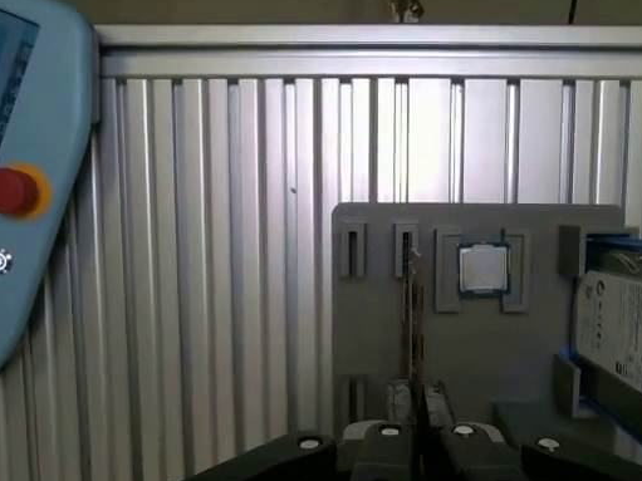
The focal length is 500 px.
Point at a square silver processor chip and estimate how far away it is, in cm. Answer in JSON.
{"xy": [483, 260], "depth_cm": 33.7}
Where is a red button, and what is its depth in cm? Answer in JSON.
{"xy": [8, 191], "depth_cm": 30.2}
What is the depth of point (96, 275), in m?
0.36
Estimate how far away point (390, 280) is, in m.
0.35
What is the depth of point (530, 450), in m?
0.11
